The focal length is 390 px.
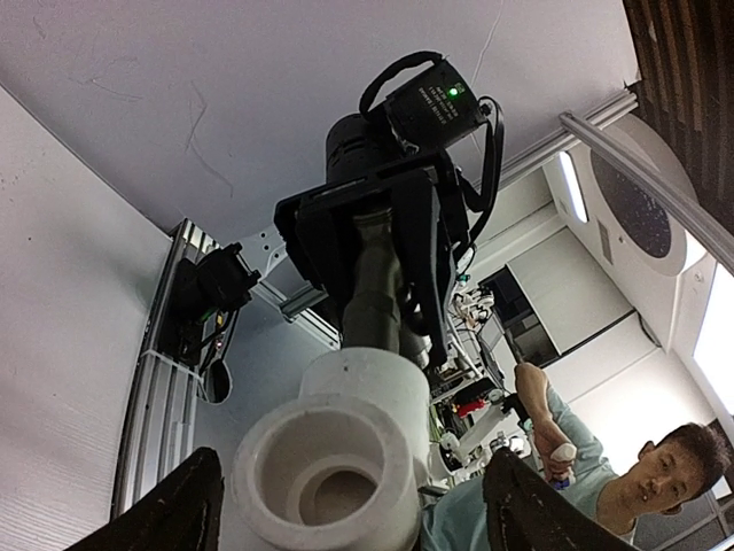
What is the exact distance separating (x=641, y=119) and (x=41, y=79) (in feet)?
10.466

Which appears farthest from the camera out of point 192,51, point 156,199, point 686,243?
point 686,243

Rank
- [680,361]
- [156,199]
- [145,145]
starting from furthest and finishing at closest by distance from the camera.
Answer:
[680,361]
[156,199]
[145,145]

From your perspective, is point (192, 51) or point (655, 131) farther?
point (655, 131)

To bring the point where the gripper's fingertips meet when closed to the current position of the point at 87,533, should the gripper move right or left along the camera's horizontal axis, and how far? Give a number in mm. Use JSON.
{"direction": "left", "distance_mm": 275}

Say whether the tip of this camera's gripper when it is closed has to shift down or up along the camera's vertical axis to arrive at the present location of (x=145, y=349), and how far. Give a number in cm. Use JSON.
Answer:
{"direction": "down", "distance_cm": 6.1}

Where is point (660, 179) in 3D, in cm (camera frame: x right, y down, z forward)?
(45.0, -13.3, 45.0)

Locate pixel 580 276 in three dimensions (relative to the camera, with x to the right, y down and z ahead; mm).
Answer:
(3080, 99, 4792)

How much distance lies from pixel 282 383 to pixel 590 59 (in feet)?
2.798

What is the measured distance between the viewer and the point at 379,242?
0.163m

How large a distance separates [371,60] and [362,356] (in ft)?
1.879

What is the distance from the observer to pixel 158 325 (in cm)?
52.2

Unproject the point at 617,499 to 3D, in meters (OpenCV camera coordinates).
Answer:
(0.610, 0.541, 0.664)

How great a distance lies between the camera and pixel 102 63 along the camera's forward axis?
466mm

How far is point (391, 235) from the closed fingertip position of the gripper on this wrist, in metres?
0.101

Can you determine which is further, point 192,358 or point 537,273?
point 537,273

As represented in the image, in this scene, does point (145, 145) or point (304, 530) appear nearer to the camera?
point (304, 530)

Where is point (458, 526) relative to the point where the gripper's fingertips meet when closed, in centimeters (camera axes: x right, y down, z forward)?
(26.7, 63.1, 76.8)

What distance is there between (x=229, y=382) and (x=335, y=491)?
1.851ft

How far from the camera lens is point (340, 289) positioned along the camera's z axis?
0.550 feet

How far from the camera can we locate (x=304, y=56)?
0.533 metres

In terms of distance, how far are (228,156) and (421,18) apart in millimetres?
388

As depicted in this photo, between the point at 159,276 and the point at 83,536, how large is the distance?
42.2 cm

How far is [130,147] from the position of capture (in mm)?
567

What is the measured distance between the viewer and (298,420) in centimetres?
7.6

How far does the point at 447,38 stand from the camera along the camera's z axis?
1.755ft

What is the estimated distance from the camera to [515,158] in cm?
70.1
